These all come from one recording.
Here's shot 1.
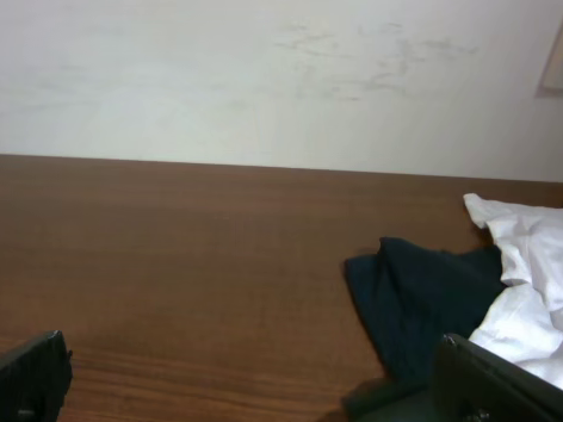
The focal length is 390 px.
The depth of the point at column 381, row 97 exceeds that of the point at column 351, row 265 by 19 centimeters.
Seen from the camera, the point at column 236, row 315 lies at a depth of 34 centimeters.
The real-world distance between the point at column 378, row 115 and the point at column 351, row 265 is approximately 29 centimeters.
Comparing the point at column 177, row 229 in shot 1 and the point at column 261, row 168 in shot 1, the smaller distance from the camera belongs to the point at column 177, row 229 in shot 1.
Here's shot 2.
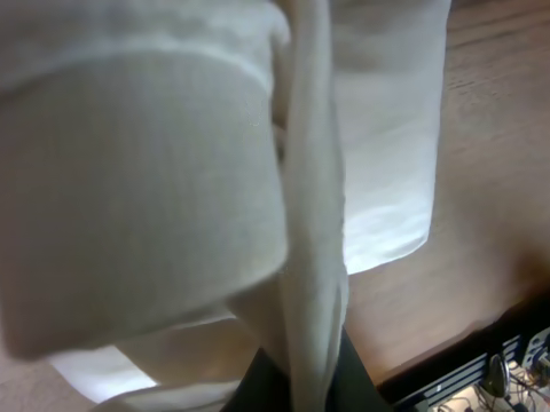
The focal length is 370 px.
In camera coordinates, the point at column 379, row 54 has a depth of 19 centimeters.
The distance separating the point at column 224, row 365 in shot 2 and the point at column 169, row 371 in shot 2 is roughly 4 centimeters.
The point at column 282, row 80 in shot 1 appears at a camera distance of 57 centimeters.
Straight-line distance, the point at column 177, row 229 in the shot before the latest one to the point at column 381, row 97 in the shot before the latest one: 35 centimeters.
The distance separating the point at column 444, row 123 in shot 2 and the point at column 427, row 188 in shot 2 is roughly 5 centimeters.
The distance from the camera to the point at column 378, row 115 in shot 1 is 59 centimeters.
